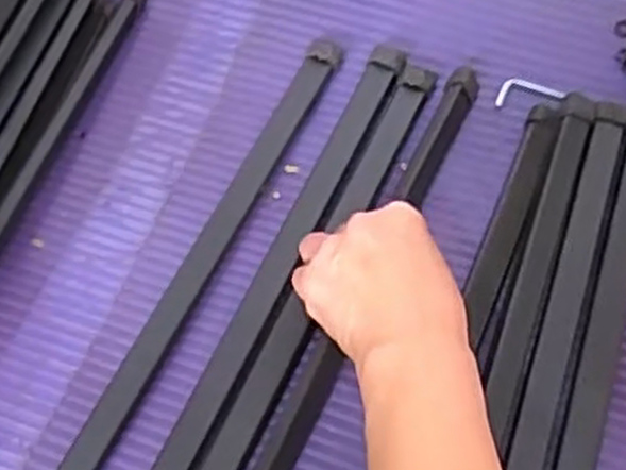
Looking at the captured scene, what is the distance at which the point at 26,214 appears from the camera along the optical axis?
1.849ft

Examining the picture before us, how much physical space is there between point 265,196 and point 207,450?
190 millimetres

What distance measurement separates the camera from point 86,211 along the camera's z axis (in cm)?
56.8

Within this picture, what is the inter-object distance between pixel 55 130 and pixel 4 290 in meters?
0.13

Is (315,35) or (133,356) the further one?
(315,35)

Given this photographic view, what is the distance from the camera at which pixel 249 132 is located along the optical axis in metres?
0.61

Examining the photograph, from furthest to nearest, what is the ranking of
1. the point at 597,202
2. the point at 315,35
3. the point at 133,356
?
the point at 315,35, the point at 597,202, the point at 133,356

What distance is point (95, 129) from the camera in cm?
60.4

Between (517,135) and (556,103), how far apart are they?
33 mm

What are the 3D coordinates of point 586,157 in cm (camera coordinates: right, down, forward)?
(17.5, -4.7, 60.6)

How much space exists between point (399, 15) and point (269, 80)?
11.2 centimetres

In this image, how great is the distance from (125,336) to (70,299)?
48mm

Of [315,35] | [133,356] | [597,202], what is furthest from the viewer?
[315,35]

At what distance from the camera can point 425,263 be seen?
445mm

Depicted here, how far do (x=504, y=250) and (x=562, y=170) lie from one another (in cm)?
7.0

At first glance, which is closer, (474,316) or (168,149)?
(474,316)

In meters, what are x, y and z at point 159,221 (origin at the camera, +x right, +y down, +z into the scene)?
(-0.108, -0.009, 0.568)

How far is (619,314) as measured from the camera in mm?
543

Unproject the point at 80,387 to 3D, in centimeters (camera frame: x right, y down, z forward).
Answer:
(-14.6, 9.5, 49.5)

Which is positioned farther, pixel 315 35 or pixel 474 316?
pixel 315 35

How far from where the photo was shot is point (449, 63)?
2.146 ft

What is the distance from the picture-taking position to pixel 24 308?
521mm

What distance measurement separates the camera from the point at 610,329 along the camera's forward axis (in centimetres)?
53.7
